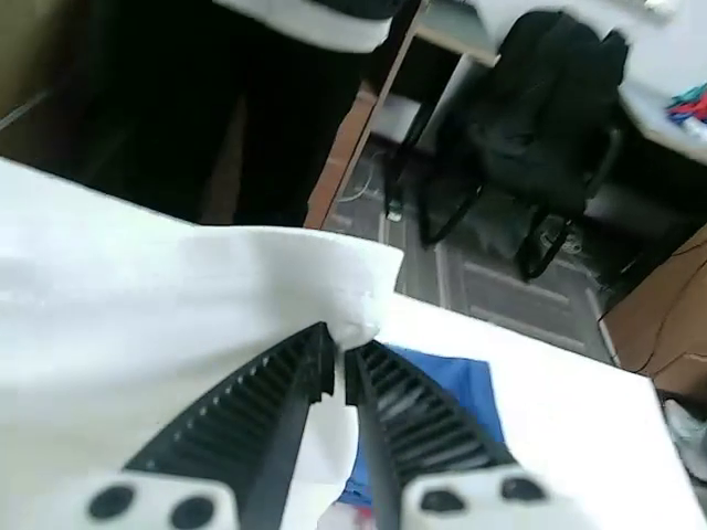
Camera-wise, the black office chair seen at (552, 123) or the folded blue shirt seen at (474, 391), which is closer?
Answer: The folded blue shirt.
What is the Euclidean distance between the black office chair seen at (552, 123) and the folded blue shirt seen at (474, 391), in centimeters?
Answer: It's about 181.2 centimeters.
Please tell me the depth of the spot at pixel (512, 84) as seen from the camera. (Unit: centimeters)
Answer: I'd estimate 193.3 centimeters.
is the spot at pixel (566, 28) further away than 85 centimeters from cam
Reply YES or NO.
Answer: YES
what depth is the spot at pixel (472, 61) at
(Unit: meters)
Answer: That's 1.999 meters.
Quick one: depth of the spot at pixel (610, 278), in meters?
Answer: It's about 2.301 meters away.
